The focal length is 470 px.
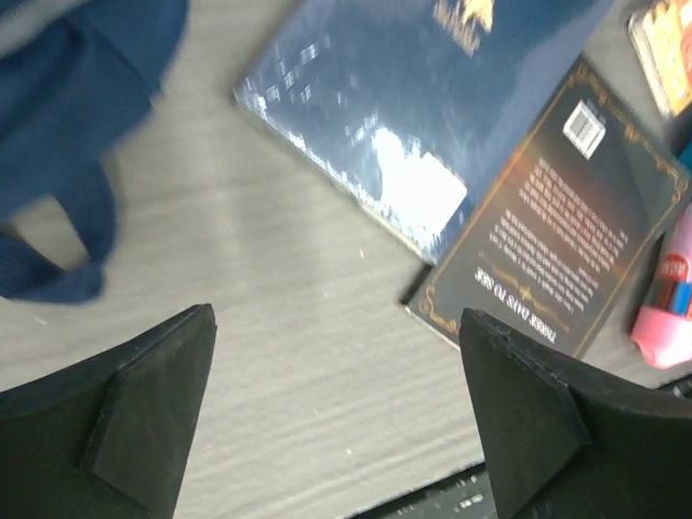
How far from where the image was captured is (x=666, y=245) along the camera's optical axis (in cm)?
35.7

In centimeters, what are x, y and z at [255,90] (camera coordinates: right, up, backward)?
(-4.7, 8.7, -24.1)

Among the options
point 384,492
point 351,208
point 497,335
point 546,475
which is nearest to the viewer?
point 546,475

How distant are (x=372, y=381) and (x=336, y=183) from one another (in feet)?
0.424

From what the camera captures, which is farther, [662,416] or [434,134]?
[434,134]

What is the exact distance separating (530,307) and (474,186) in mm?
101

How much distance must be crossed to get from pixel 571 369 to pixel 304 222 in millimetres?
196

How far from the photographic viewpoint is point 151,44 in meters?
0.222

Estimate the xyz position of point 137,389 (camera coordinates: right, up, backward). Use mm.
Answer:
(-42, -26, -94)

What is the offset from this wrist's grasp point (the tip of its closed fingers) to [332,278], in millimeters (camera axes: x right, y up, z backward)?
(-4, 7, -133)

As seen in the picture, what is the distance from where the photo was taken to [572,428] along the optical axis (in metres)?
0.078

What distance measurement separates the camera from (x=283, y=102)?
244 millimetres

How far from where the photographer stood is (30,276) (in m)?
0.223

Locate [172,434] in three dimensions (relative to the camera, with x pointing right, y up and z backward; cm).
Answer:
(-4.2, -4.3, -11.3)

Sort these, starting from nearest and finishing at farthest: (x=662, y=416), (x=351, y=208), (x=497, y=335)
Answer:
(x=662, y=416)
(x=497, y=335)
(x=351, y=208)

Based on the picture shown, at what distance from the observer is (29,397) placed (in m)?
0.077

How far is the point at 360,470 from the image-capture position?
30.9 cm

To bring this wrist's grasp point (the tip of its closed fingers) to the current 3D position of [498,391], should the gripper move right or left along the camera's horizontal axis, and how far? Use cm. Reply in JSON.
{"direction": "right", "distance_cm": 4.1}

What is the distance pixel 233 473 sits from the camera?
279mm

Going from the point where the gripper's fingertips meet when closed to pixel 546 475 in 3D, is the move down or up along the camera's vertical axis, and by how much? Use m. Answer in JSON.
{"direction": "down", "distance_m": 0.022}

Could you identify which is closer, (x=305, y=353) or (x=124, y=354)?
(x=124, y=354)

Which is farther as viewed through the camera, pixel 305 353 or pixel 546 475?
pixel 305 353

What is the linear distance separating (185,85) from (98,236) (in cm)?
8.8

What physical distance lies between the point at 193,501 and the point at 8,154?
210 mm

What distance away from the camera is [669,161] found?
0.348m

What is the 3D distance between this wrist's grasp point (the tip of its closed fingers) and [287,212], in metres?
0.129

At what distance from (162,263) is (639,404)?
0.228m
